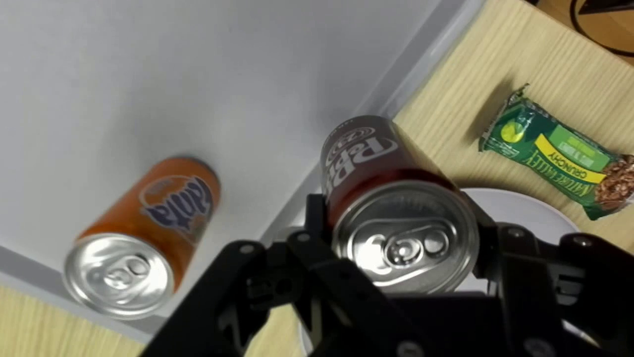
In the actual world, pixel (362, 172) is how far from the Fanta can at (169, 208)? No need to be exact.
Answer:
12 cm
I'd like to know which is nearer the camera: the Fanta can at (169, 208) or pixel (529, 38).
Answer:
The Fanta can at (169, 208)
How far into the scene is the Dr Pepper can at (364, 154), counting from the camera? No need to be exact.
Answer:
16 cm
